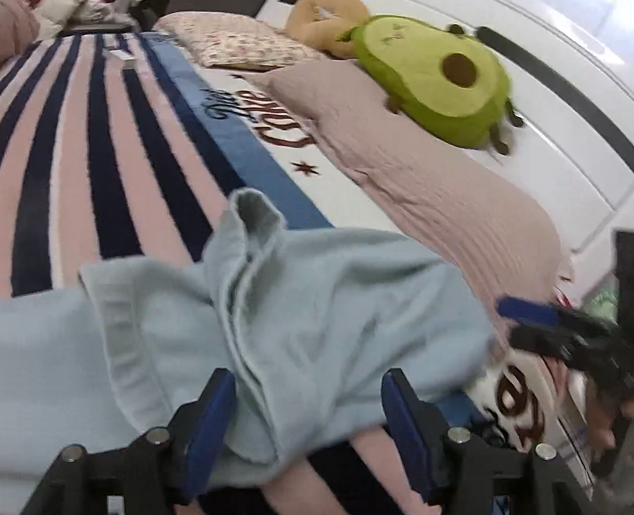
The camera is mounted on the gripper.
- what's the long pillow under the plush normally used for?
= It's normally used to support the head while sleeping or resting.
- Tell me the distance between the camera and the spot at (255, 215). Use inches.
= 7.4
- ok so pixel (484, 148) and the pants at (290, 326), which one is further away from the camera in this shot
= pixel (484, 148)
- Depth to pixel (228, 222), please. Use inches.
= 7.0
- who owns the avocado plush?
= I can't tell who owns it from the photo.
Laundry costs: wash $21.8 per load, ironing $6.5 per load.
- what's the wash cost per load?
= The wash costs $21.8 per load.
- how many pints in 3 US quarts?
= 3 US quarts is 6 US pints.
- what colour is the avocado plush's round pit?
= The pit is brown.
